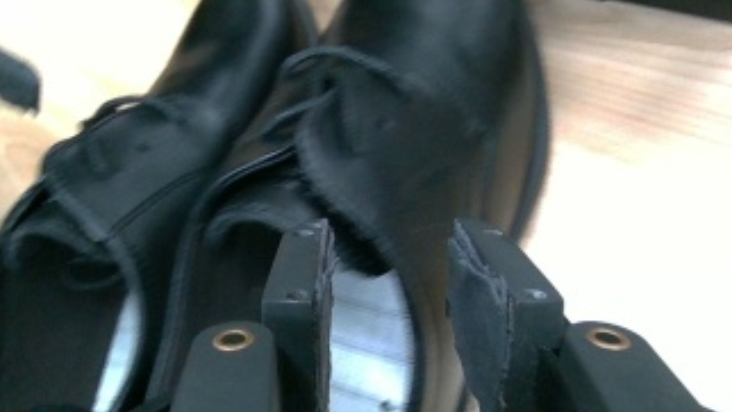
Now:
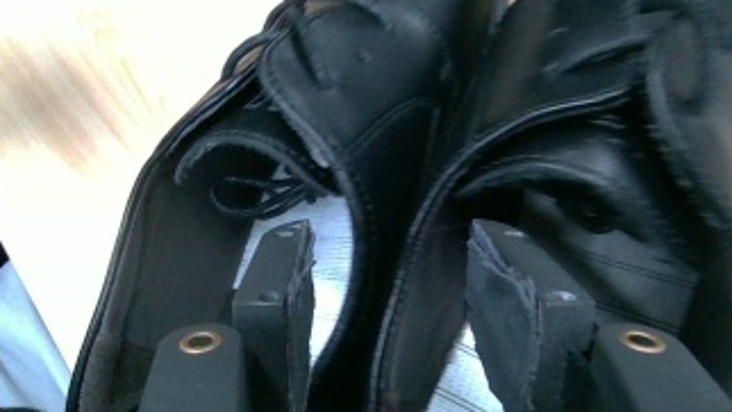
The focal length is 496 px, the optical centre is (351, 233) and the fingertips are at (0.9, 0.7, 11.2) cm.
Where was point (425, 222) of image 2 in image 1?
[185, 270]
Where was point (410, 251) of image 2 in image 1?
[175, 295]
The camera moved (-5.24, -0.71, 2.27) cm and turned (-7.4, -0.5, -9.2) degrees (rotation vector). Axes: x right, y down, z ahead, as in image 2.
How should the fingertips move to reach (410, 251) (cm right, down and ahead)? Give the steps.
Same point in image 1: (175, 295)
Lens distortion: small
Without the rotation = (175, 295) rotated by (7.4, 0.5, 9.2) degrees = (178, 202)
Shift in x = 178 - 410 = -232 px
Pixels from centre = 178 - 351 = -173 px
Depth = (focal length * move right - pixels from centre * move ahead) / shift = (496 * (-5.24) - (-173) * 2.27) / (-232) = (-2599.04 - (-392.71)) / (-232) = -2206.33 / (-232) = 9.5 cm
Right of the camera = (x - centre x) * depth / focal length = (410 - 351) * 9.5 / 496 = 1.1 cm
Down from the camera = (y - centre y) * depth / focal length = (251 - 233) * 9.5 / 496 = 0.3 cm
Offset = (right, down, depth) - fingertips = (1.1, 0.3, 9.5) - (0.9, 0.7, 11.2) = (0.2, -0.4, -1.7) cm
Between the fingers? yes
